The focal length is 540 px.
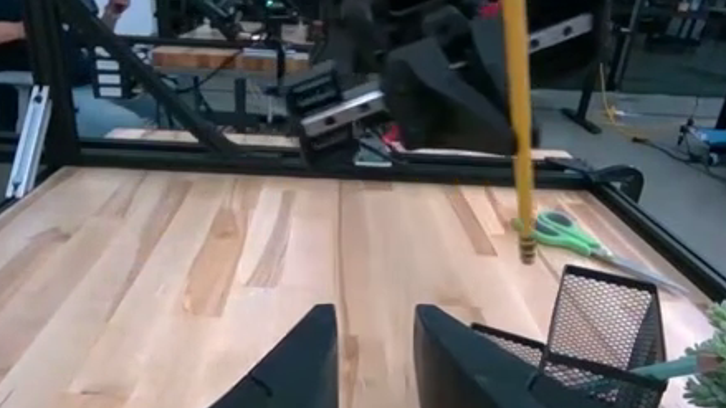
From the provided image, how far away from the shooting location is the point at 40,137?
65.3cm

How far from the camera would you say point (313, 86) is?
0.298 metres

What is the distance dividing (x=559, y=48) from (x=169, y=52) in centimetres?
155.4

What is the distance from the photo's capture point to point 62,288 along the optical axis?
445mm

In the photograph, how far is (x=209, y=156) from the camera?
72.9 centimetres

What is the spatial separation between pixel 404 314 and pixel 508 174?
373 millimetres

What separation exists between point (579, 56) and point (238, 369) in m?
0.295

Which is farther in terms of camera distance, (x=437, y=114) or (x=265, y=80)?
(x=265, y=80)

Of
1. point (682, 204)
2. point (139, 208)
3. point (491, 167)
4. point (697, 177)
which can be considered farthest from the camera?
point (697, 177)

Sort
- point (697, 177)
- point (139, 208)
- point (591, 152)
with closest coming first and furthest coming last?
point (139, 208) → point (697, 177) → point (591, 152)

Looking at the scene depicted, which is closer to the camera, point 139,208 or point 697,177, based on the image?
point 139,208

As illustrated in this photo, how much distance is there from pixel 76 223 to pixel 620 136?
14.115 ft

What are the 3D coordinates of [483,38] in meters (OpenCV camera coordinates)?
(0.062, -0.085, 0.286)

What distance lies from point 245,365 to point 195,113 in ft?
1.439

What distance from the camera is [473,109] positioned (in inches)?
10.07

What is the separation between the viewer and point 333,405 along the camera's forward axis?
0.078m

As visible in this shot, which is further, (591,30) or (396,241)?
(396,241)

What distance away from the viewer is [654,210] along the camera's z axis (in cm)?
285.2

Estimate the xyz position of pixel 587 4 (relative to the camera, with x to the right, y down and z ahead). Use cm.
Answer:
(11.9, -10.6, 29.9)

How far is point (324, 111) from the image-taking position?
0.301 metres

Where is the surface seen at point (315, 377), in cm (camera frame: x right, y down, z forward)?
(-0.7, 2.4, 7.2)

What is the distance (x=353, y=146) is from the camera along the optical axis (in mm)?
316

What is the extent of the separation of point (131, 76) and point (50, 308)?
1.194ft
